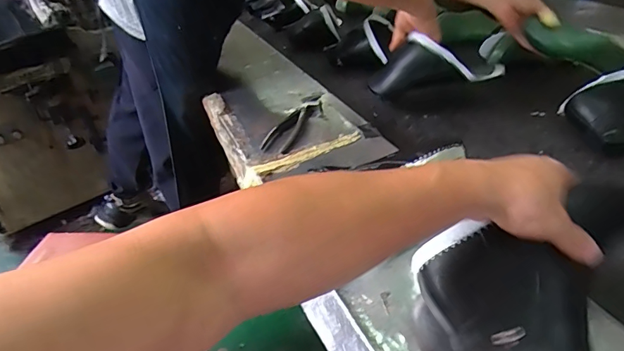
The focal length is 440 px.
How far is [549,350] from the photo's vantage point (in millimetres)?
357

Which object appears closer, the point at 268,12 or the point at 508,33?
the point at 508,33

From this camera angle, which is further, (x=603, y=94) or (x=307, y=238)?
(x=603, y=94)

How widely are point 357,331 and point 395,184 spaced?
0.197 m

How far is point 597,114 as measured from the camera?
719mm

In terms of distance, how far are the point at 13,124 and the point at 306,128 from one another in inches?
43.45

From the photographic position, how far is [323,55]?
1124mm

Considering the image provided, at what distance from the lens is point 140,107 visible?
0.980 meters

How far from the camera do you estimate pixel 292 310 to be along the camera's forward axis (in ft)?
4.201

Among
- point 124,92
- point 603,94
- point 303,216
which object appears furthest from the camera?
point 124,92

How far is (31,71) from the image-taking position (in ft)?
3.781

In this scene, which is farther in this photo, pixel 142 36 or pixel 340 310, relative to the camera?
pixel 142 36

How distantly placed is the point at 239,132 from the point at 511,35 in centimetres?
62.0

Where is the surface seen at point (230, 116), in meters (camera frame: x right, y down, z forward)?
(-0.162, -0.116, 0.860)

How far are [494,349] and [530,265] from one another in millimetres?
78

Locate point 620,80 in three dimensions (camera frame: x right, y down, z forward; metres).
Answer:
(0.518, -0.161, 0.746)

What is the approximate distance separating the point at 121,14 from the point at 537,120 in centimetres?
80.2

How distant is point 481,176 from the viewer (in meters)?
0.342

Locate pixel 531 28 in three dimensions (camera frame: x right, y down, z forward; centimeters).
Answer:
(45.1, -30.2, 90.9)

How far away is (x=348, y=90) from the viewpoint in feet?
3.140

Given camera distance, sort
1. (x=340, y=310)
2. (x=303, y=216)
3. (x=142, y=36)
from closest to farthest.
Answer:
(x=303, y=216)
(x=340, y=310)
(x=142, y=36)

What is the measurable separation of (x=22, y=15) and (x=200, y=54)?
730mm

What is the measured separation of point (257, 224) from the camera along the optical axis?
0.957 ft
